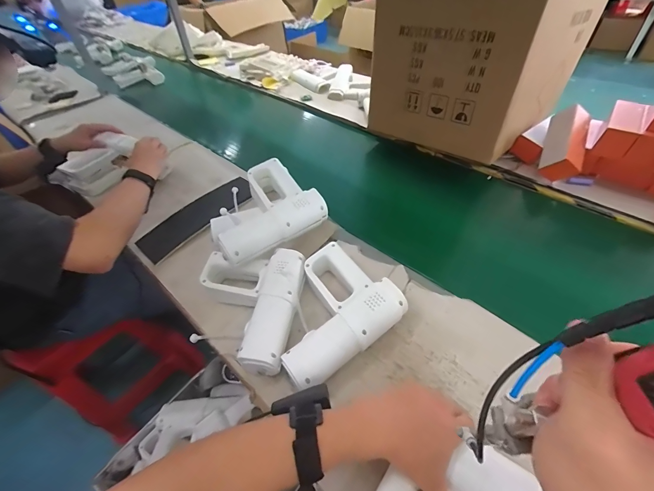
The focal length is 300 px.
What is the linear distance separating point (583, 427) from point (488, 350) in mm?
336

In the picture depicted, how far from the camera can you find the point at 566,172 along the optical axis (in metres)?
0.699

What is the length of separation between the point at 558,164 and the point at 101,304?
114.2 cm

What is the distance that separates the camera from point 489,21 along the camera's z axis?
59.1cm

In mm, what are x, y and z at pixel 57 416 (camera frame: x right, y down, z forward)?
(-872, 552, 982)

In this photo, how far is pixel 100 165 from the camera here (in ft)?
2.740

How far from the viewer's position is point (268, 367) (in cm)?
44.6

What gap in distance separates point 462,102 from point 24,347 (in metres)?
1.197

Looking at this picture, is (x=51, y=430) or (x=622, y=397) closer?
(x=622, y=397)

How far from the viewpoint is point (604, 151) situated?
69.6cm

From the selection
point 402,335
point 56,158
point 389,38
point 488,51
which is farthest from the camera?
point 56,158

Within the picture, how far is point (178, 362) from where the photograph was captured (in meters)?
1.106

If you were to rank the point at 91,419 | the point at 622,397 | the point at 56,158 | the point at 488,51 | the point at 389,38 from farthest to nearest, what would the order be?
the point at 91,419, the point at 56,158, the point at 389,38, the point at 488,51, the point at 622,397

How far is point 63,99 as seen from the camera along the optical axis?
1321 mm

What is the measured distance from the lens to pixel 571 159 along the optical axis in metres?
0.684

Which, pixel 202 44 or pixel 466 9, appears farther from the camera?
pixel 202 44

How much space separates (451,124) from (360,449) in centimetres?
69.9

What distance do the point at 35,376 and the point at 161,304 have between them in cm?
32.5

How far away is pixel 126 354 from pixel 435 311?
51.43 inches

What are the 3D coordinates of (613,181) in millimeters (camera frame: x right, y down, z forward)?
(678, -152, 719)

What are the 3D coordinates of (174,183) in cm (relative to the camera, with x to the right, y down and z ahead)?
(-41.0, -16.6, 81.6)

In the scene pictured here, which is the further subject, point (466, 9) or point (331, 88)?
point (331, 88)

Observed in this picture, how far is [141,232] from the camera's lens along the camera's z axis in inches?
26.86
